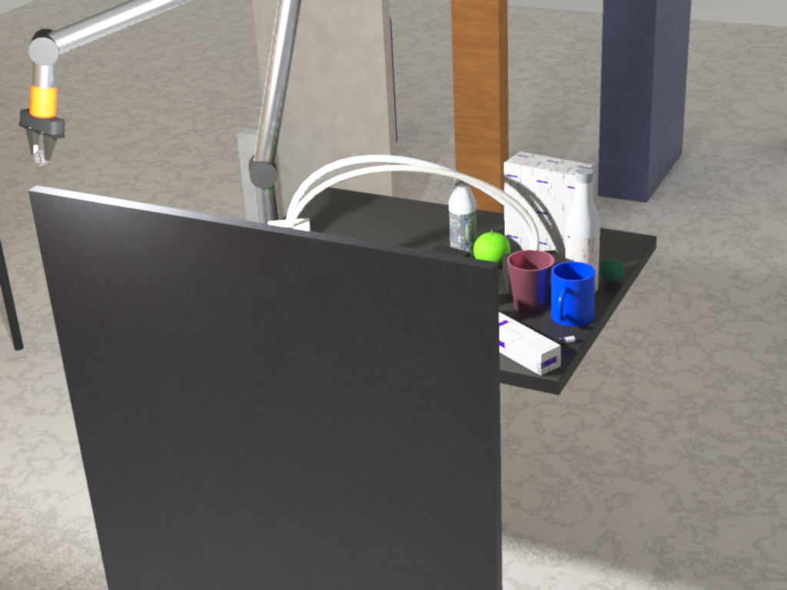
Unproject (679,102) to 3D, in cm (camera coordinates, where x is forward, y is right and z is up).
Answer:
(473.4, 106.9, 71.9)

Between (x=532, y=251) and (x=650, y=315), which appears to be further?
(x=650, y=315)

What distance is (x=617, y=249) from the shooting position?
247.0 cm

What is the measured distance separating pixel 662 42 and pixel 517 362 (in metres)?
2.550

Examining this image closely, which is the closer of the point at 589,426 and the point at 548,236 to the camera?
the point at 548,236

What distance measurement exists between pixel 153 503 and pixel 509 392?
4.907 feet

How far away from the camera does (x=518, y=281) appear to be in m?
2.232

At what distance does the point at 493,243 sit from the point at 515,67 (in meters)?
3.730

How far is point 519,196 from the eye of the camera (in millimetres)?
2378

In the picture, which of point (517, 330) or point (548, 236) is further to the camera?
point (548, 236)

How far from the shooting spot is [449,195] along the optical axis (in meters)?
4.682

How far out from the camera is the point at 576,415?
336.3 centimetres

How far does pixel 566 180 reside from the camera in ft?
7.564

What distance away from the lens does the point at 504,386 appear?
350.4 cm

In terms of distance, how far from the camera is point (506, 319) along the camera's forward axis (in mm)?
2162

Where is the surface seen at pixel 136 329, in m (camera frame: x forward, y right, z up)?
(2.003, -0.406, -0.055)

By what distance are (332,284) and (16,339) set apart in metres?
2.273
